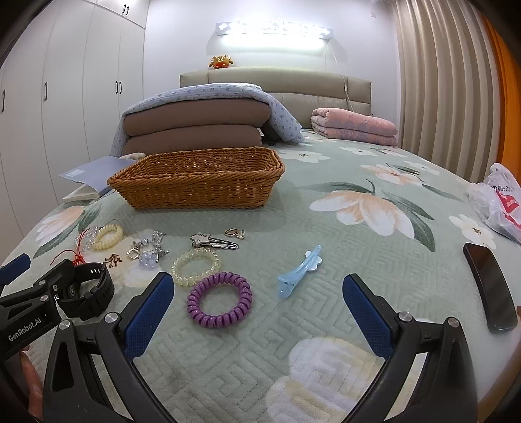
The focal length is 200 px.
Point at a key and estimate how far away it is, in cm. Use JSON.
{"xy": [213, 241], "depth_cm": 22.3}
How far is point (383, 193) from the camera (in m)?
0.360
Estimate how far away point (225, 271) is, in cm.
18.5
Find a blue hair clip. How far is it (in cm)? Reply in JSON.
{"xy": [300, 272], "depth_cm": 17.2}
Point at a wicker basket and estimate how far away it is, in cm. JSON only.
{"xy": [199, 182], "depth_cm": 25.6}
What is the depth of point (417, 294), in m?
0.140
